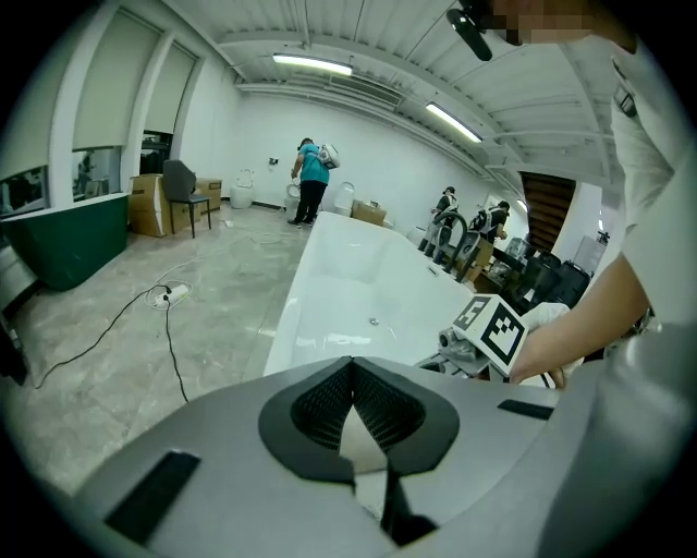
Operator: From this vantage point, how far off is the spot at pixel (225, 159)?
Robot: Roughly 2554 millimetres from the viewpoint.
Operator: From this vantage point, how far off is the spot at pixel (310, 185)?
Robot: Roughly 2301 millimetres from the viewpoint.
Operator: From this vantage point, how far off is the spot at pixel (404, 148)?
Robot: Roughly 2976 millimetres from the viewpoint.
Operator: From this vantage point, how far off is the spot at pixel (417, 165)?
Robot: Roughly 3166 millimetres from the viewpoint.
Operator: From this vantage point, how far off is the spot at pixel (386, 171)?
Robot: Roughly 3196 millimetres from the viewpoint.
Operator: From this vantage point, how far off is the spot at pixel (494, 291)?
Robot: Roughly 2140 millimetres from the viewpoint.
